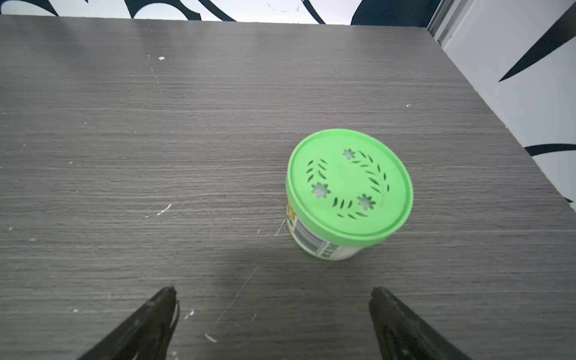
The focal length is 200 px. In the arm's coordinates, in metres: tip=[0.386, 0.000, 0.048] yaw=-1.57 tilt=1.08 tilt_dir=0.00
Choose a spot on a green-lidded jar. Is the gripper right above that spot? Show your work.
Green-lidded jar: pixel (349, 187)
Where the gripper would land: (278, 306)
Gap right in the image ≈ 0.041 m
Gap up in the image ≈ 0.051 m
Image right, in the arm's axes = (cos(yaw), sin(yaw)) = (cos(-1.57), sin(-1.57)) = (0.001, -1.000)
Image up, in the arm's axes = (-sin(yaw), cos(yaw)) = (1.000, 0.001)
Move = gap right · image right + gap up · image up = 0.041 · (0.001, -1.000) + 0.051 · (1.000, 0.001) = (0.051, -0.041) m
Goal = tip + move = (0.386, 0.000) + (0.051, -0.041) = (0.437, -0.041) m
Distance to move = √(0.051² + (-0.041)²) = 0.065 m
Lined up (within 0.02 m)? 0.065 ≥ 0.02, so no
